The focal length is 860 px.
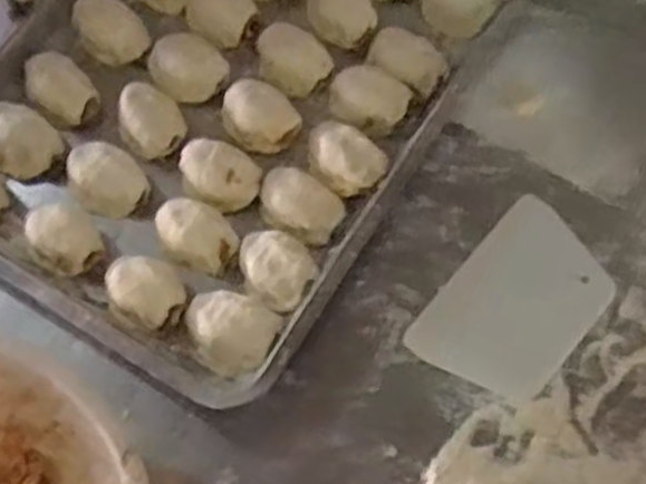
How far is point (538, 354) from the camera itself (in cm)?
60.2

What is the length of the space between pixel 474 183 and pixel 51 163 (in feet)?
1.064

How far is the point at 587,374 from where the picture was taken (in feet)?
1.956

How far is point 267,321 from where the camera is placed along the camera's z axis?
23.31 inches

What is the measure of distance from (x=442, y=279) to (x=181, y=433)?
214mm

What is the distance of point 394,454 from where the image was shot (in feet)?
1.904

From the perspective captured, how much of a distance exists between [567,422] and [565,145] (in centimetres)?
21.3

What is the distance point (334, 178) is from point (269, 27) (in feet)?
0.464

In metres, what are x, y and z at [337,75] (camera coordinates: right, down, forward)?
(0.011, -0.130, 0.673)

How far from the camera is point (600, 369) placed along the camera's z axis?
59.7 cm

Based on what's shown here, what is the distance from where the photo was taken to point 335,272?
59.2 cm

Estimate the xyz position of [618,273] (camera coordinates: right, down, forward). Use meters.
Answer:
(0.214, 0.023, 0.622)

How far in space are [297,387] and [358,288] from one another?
8.4 centimetres

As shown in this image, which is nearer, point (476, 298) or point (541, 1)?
point (476, 298)

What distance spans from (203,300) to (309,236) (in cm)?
9.2

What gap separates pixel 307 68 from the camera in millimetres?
679

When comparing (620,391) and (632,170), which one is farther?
(632,170)

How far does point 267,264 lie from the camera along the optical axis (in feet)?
1.957

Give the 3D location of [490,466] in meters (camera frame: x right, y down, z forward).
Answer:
(0.112, 0.150, 0.572)

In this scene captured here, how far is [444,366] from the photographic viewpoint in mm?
600

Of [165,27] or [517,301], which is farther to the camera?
[165,27]
